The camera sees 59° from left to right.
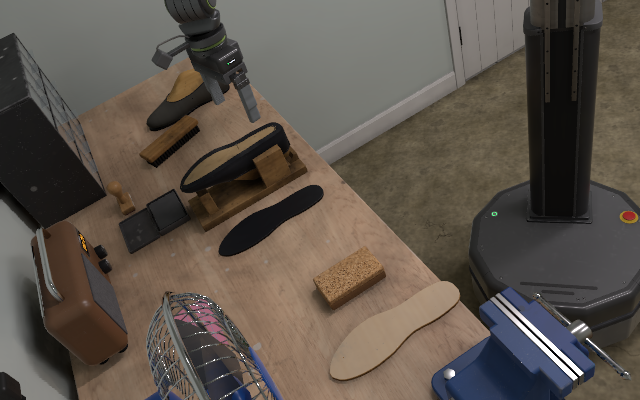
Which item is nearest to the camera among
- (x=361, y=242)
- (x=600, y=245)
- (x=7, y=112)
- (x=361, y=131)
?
(x=361, y=242)

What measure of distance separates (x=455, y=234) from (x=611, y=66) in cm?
112.7

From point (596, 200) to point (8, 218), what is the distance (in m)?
1.585

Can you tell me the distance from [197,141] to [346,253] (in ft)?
1.880

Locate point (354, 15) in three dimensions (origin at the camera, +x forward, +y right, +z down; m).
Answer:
(2.233, 0.135, -0.723)

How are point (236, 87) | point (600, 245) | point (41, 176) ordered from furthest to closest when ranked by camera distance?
point (600, 245)
point (41, 176)
point (236, 87)

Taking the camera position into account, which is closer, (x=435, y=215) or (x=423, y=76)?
(x=435, y=215)

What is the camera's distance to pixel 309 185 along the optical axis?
46.41 inches

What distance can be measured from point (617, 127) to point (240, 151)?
173.4 centimetres

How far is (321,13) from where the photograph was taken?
216.0 cm

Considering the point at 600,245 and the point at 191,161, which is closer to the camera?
the point at 191,161

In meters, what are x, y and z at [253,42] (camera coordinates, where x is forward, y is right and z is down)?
(2.094, -0.245, -0.579)

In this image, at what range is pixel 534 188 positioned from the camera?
5.404 ft

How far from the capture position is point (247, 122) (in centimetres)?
141.1

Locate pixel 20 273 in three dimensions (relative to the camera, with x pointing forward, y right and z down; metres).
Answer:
(1.120, -0.589, 0.145)

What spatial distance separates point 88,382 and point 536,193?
127.2cm

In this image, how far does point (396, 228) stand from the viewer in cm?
220.7

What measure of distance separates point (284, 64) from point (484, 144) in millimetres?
896

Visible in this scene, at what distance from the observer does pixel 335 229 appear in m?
1.082

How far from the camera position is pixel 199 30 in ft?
3.074

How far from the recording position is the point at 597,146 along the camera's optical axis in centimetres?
220.9

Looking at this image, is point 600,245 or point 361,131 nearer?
point 600,245

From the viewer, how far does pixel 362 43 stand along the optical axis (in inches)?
91.38
